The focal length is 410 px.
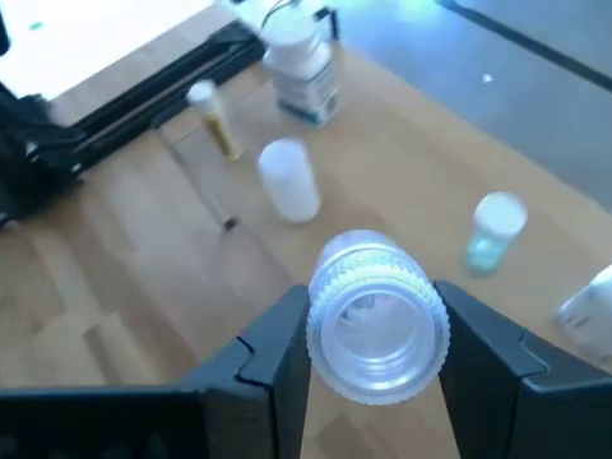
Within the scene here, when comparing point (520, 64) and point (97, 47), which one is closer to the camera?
point (97, 47)

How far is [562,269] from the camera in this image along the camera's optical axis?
10.43 inches

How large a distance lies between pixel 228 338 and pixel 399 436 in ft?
0.636

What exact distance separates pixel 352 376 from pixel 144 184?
0.526 metres

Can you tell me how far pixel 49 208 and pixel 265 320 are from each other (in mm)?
588

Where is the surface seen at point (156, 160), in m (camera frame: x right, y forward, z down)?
(-0.203, 0.576, -0.095)

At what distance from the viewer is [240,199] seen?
33.6cm

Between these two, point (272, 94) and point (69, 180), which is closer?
point (272, 94)

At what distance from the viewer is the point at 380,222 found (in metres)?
0.304

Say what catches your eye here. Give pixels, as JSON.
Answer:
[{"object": "clear bottle", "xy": [375, 320]}]

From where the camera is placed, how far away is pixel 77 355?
1.498 feet

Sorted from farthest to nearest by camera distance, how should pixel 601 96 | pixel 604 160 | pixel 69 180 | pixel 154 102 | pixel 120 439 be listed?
pixel 601 96 → pixel 604 160 → pixel 154 102 → pixel 69 180 → pixel 120 439

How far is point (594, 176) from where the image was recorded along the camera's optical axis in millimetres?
1314

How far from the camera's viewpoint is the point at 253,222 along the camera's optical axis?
323mm

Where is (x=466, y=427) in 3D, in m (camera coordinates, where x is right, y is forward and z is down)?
(0.031, 0.077, 0.038)

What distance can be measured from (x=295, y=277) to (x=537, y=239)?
173 millimetres

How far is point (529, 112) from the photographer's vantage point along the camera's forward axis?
1.483 m

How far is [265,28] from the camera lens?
30.5 centimetres
